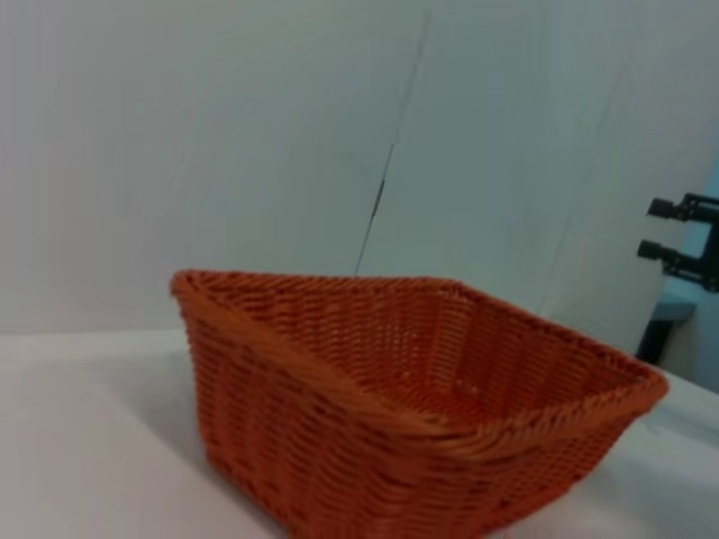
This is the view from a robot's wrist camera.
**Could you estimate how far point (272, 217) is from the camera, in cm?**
65.9 cm

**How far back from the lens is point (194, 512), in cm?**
42.4 cm

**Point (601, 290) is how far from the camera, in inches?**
42.0 in

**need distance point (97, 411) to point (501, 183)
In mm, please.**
540 mm

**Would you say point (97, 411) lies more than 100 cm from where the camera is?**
No

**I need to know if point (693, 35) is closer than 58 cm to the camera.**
No

